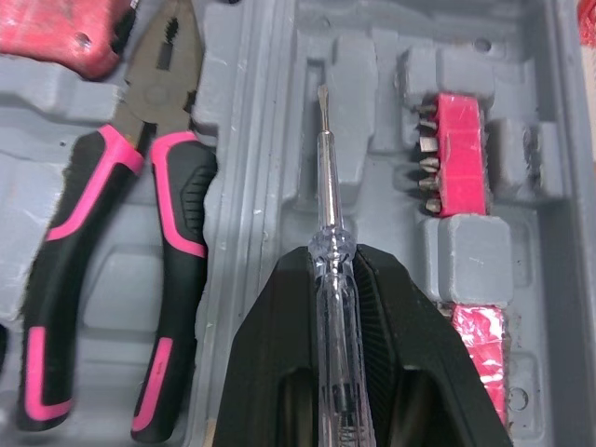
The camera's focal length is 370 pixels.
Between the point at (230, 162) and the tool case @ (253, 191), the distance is 1.3 centimeters.
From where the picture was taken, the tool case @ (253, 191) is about 12.4 centimeters away.
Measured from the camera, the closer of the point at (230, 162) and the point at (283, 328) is the point at (283, 328).
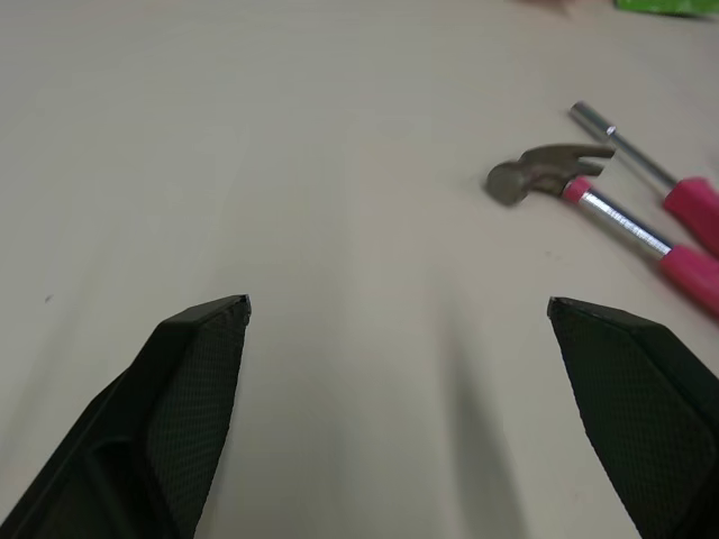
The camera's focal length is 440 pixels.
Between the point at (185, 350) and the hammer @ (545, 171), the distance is 18.7 centimeters.
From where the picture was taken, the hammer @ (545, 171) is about 20.6 centimeters away.
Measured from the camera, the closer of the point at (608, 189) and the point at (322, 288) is the point at (322, 288).
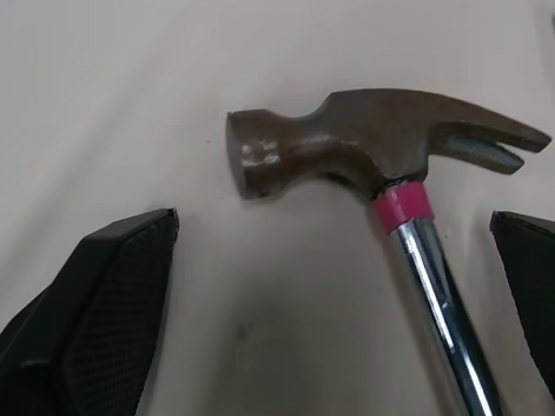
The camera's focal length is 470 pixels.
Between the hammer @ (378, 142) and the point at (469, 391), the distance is 5.4 centimeters.
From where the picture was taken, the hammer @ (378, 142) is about 10.4 centimeters away.
